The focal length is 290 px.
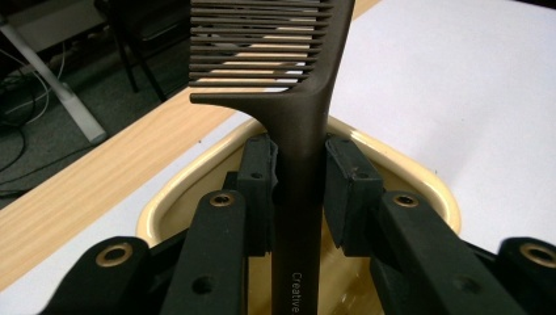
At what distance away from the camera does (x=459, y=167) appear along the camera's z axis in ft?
0.724

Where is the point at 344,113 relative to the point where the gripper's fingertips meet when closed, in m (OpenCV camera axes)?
(0.052, -0.043, 0.153)

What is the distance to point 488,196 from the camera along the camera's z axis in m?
0.204

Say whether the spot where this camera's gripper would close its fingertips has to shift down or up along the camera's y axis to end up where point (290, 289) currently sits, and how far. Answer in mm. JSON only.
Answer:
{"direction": "down", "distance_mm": 49}

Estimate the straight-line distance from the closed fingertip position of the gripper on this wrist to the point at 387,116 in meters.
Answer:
0.176

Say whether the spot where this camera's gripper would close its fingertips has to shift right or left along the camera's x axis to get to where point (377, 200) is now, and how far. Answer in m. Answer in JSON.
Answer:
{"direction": "right", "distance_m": 0.018}

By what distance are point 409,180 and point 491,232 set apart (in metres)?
0.143

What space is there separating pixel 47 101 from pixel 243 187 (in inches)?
67.03

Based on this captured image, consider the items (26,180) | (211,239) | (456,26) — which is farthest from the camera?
(26,180)

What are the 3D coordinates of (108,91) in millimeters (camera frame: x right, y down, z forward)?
(-813, -317, 1353)

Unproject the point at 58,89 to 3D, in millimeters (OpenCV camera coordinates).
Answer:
(-971, -299, 1246)

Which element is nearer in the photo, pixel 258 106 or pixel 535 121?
pixel 258 106

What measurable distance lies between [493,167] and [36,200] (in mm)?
392

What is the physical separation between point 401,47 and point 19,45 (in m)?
1.373

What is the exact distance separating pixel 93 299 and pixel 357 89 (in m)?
0.274

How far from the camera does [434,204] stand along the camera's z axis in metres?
0.089

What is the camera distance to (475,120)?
0.812ft

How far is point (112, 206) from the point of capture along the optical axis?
0.810 feet

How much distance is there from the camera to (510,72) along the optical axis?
280 millimetres

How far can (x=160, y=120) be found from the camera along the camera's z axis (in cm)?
30.9

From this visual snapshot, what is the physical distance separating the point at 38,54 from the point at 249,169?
153.2 cm

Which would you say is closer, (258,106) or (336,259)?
(258,106)

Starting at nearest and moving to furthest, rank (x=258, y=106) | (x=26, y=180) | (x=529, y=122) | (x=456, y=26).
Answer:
(x=258, y=106) → (x=529, y=122) → (x=456, y=26) → (x=26, y=180)

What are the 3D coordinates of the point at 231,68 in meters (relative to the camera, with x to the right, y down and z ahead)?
(-0.016, -0.030, 0.097)

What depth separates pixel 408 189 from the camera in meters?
0.098

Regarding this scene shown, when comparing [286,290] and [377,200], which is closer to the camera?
[377,200]

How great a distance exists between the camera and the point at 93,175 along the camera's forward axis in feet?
0.887
